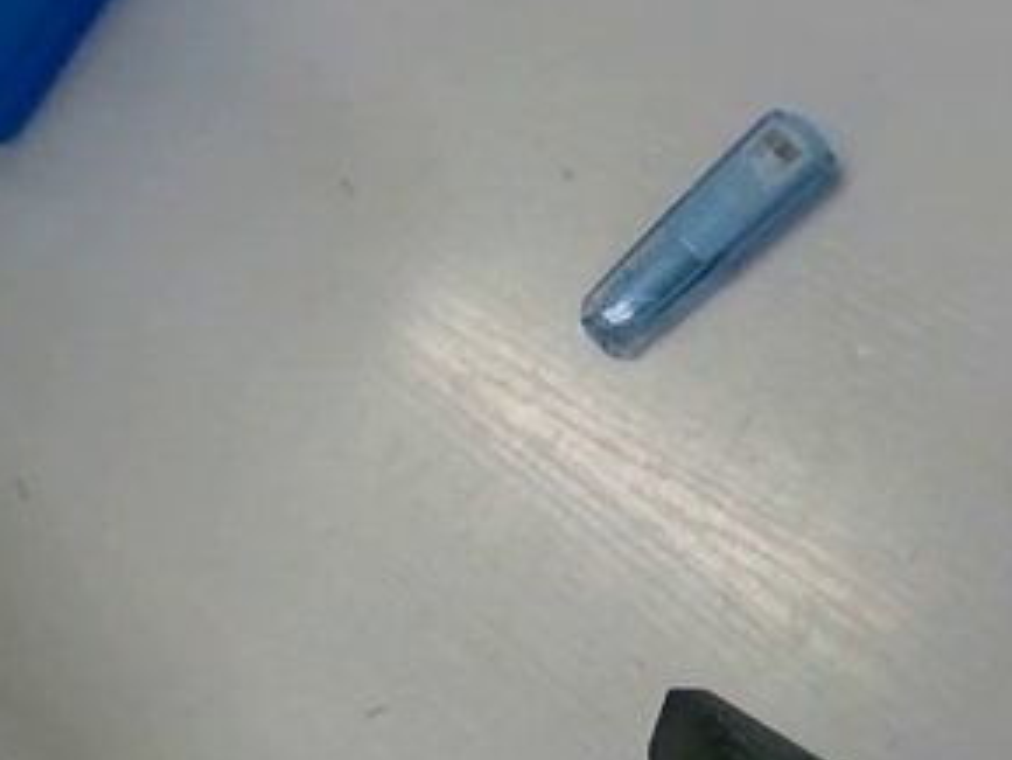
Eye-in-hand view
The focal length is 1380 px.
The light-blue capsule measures 2.6 centimeters across.
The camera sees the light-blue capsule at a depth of 39.6 centimeters.
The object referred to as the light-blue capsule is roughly 8.6 centimeters long.
